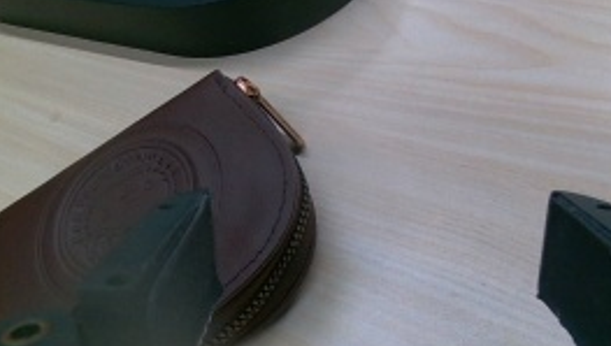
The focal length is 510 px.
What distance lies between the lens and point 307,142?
0.642 ft

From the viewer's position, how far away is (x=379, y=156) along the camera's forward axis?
0.597 ft

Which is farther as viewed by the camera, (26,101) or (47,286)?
(26,101)

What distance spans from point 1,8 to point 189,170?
8.77 inches

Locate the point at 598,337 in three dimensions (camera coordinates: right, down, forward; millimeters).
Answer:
(48, 27, 79)

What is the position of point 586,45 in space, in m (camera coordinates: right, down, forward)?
(0.106, -0.048, 0.185)

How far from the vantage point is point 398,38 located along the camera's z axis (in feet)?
0.70

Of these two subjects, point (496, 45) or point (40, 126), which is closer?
point (496, 45)

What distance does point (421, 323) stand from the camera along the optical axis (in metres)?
0.14

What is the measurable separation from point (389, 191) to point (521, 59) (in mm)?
75

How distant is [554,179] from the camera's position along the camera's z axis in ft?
0.52

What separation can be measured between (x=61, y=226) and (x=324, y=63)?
0.394 feet

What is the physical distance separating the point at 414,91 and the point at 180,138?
0.09 meters

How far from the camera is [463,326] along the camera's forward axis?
0.459ft

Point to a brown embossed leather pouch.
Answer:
[156, 200]

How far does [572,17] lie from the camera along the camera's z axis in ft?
0.64

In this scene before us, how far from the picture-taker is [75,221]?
0.532ft

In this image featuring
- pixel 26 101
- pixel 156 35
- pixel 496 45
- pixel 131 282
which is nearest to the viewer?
pixel 131 282
